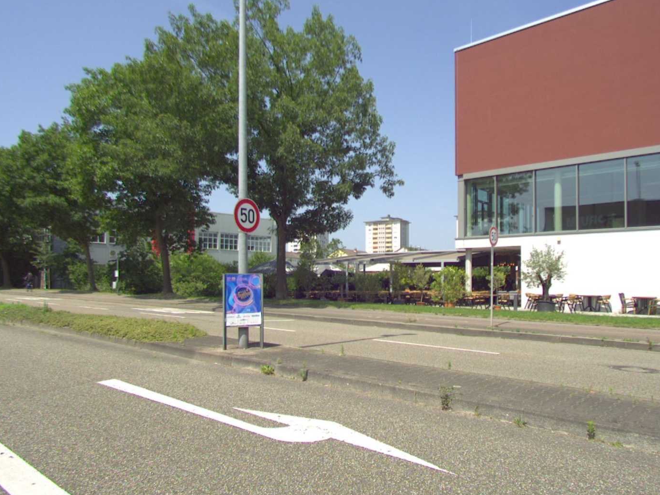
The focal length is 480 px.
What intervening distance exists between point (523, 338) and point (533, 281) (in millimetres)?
7889

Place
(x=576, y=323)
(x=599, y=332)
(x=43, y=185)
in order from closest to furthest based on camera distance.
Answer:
(x=599, y=332) < (x=576, y=323) < (x=43, y=185)

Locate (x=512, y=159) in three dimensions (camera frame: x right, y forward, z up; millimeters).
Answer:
(9577, 24971, 4500)

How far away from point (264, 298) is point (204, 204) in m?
29.2

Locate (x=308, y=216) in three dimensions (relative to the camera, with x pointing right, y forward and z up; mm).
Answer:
(-1146, 25421, 1590)

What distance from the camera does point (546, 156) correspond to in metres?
23.8

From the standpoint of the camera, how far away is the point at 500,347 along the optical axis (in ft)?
35.6

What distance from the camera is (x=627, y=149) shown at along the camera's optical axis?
21413 mm

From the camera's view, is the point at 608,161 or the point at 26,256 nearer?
the point at 608,161

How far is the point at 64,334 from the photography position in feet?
38.4

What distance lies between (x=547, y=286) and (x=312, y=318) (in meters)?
10.0

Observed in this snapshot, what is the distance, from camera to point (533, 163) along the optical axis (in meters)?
24.3

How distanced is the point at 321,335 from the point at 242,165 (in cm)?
1477

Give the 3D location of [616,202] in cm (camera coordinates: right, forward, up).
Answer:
(2057, 3404, 312)

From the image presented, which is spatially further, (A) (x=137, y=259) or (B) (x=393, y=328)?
(A) (x=137, y=259)

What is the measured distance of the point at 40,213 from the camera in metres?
37.3

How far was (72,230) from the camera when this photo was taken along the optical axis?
39.6 metres

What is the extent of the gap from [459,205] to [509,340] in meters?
15.1

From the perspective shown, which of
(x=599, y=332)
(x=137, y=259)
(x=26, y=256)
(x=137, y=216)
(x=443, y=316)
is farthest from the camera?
(x=26, y=256)

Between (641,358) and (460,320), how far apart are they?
7232mm

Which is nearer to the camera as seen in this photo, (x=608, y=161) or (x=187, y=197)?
(x=608, y=161)

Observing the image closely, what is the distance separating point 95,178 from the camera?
92.2 ft

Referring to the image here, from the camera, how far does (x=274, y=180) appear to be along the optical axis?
23.5m
